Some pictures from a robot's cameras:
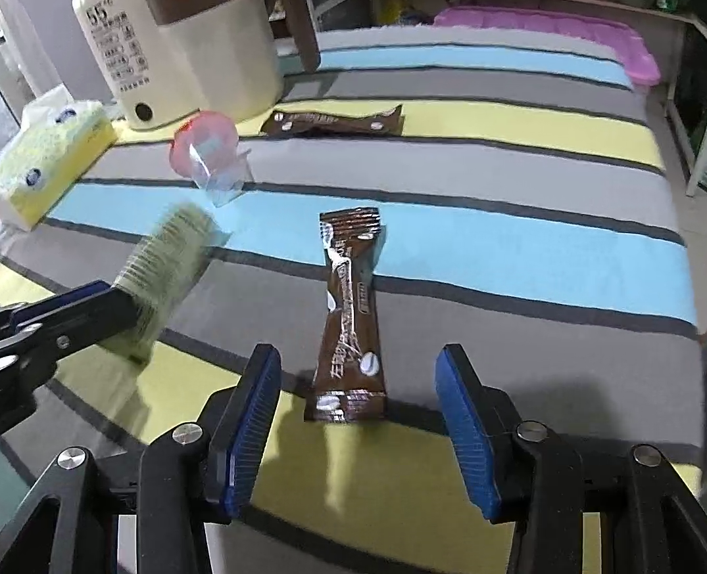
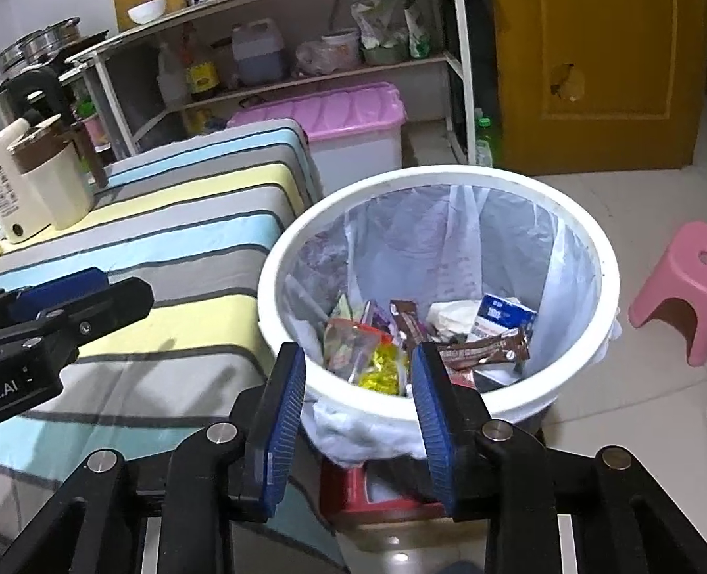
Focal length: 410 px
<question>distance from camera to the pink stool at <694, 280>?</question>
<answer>approx. 580 millimeters</answer>
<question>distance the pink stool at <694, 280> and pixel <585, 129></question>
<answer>approx. 706 millimeters</answer>
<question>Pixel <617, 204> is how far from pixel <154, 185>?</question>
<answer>approx. 1237 millimeters</answer>
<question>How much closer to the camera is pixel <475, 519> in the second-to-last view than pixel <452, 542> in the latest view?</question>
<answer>429 millimeters</answer>
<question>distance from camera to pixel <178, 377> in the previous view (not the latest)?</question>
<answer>approx. 159 millimeters</answer>
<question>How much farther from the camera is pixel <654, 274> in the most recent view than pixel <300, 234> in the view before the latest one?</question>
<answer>489 millimeters</answer>
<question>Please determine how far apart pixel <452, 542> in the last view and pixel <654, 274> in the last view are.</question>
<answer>approx. 656 millimeters</answer>
